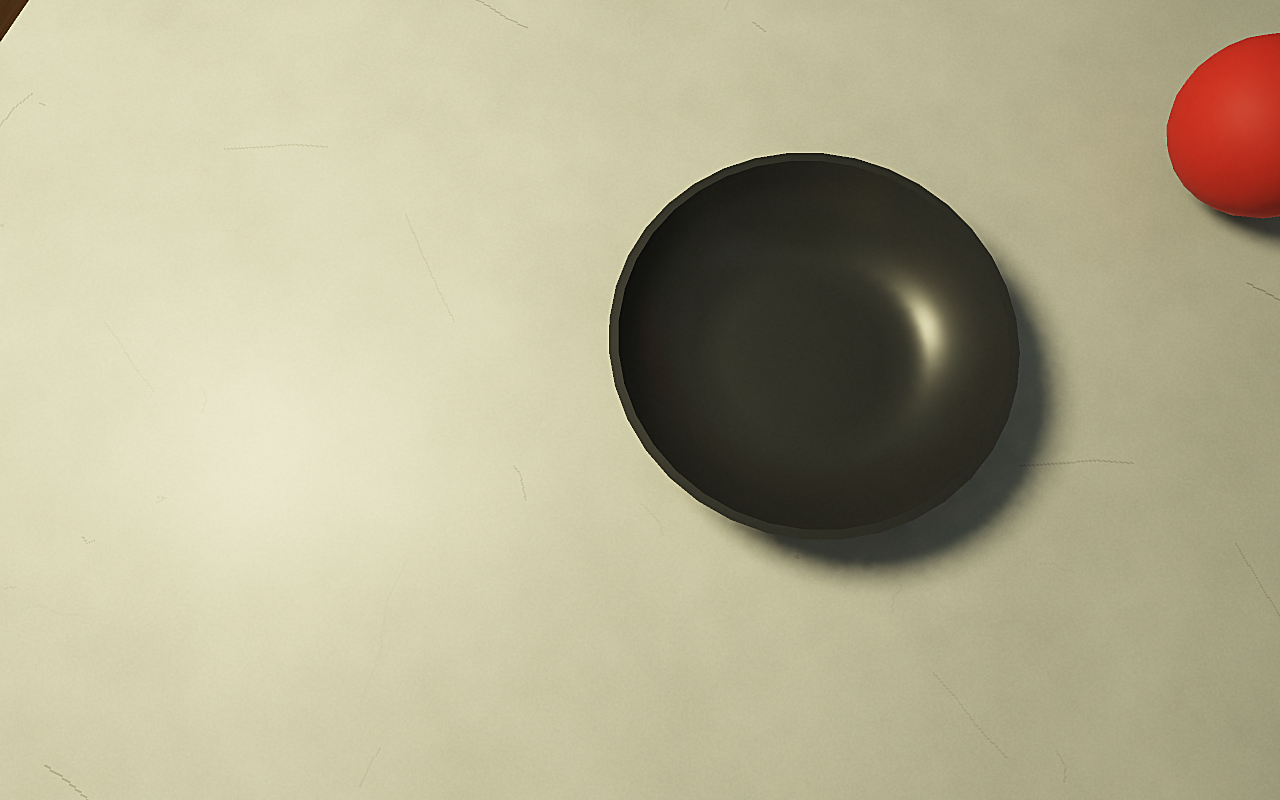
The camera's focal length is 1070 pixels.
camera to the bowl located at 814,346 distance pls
Estimated at 36.1cm.
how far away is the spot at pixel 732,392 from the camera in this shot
Roughly 35.7cm.
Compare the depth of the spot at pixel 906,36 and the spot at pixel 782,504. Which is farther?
I think the spot at pixel 906,36.
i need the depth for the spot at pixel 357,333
The spot at pixel 357,333 sits about 36.7cm away.
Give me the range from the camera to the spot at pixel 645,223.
The depth is 37.8cm.
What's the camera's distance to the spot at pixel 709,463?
It's 34.1cm away.
